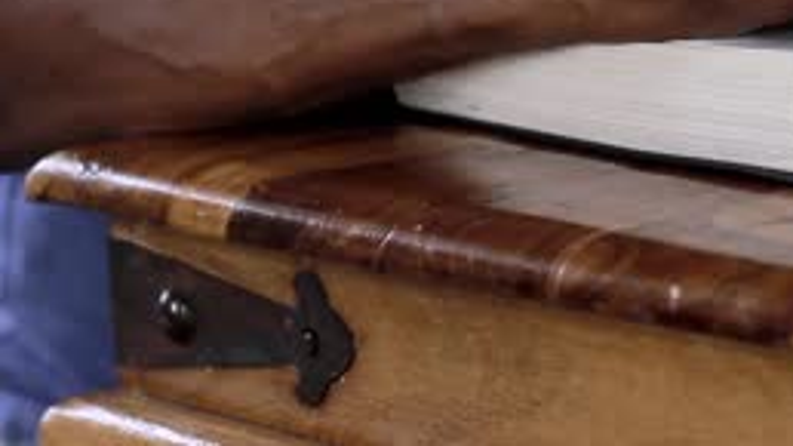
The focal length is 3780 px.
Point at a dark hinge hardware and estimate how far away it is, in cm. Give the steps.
Location: (225, 324)
Endpoints: (115, 296), (355, 355)
Span in pixels = sqrt((355 - 115)^2 + (355 - 296)^2) = 247 px
True span ≈ 6.9 cm
Distance from the camera = focal length * true span / span in pixels = 3780 * 6.9 / 247 = 105.6 cm
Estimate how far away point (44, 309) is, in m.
1.31
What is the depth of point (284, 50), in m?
1.12
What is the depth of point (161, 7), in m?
1.14
